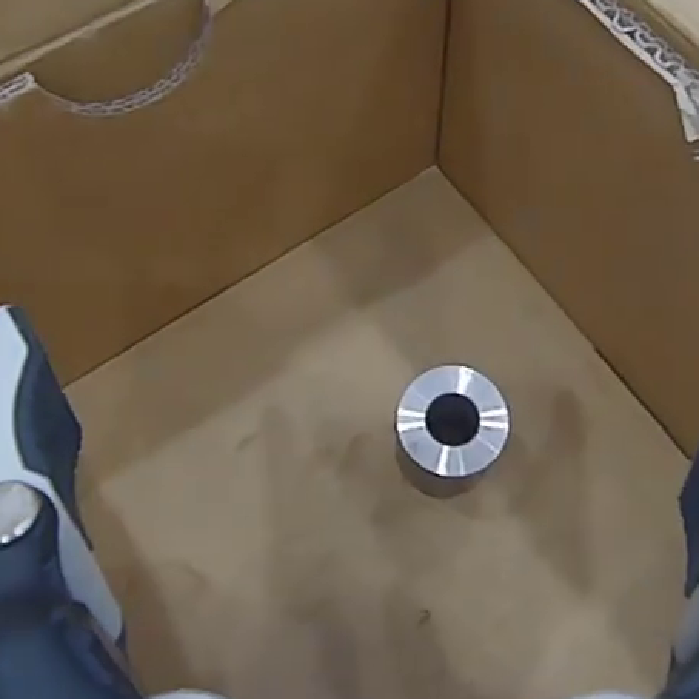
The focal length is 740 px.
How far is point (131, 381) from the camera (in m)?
0.304
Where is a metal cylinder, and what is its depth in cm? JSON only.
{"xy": [450, 421], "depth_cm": 25.8}
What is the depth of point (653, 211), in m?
0.230
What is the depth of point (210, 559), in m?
0.276
